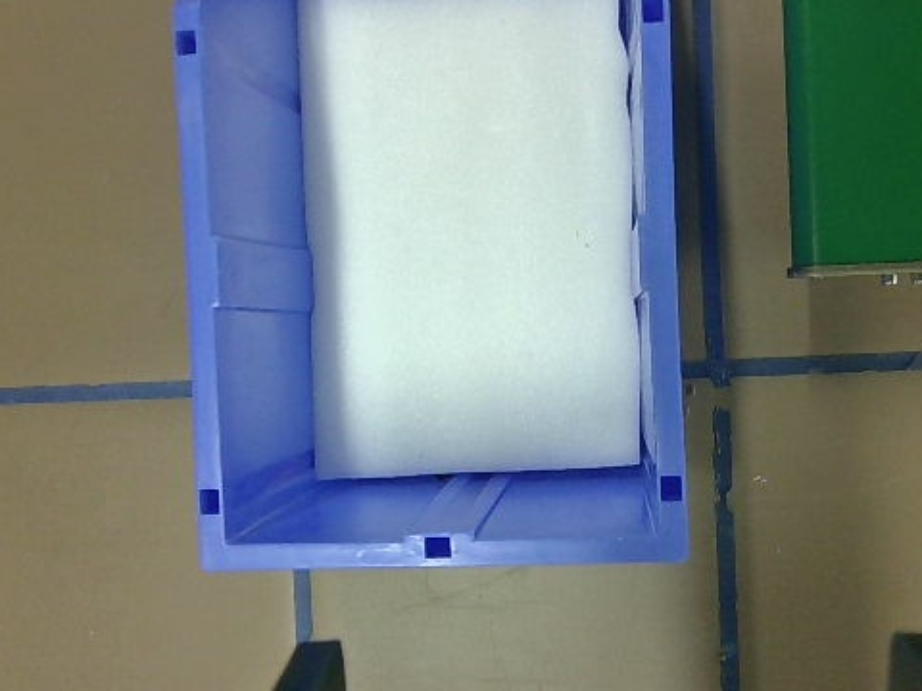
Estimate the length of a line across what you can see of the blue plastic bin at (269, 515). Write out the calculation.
True span ≈ 19.9 cm
Edge pixels: (187, 232), (672, 216)
Span in pixels = sqrt((672 - 187)^2 + (232 - 216)^2) = 485 px
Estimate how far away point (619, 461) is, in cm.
46.0
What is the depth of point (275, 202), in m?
0.43
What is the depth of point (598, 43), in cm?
45.6
